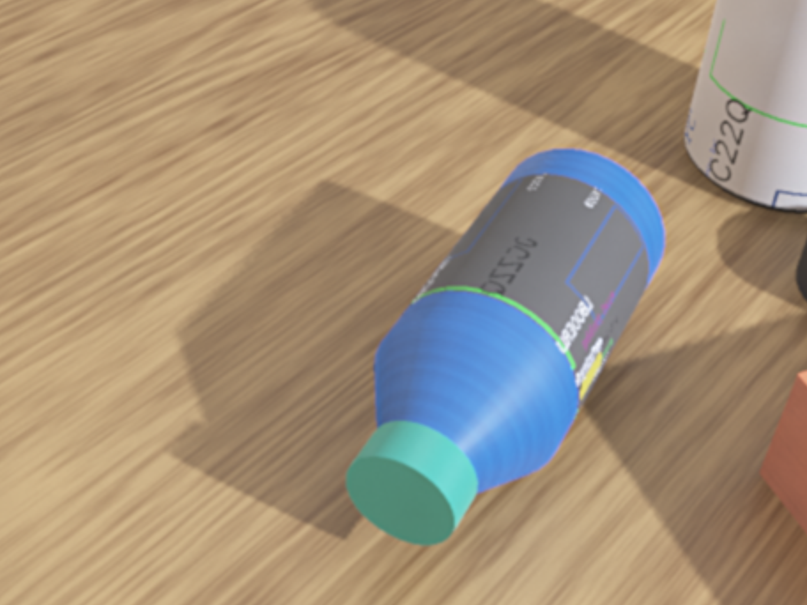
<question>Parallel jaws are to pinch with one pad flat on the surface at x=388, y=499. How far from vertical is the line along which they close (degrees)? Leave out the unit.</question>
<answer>90</answer>
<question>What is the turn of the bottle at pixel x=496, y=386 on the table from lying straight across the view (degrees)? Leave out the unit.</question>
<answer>63</answer>
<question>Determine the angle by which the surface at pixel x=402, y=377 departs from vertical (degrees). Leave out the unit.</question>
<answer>41</answer>
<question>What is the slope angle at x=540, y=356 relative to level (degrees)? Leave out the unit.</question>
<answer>39</answer>
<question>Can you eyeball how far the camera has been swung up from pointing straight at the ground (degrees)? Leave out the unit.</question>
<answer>48</answer>
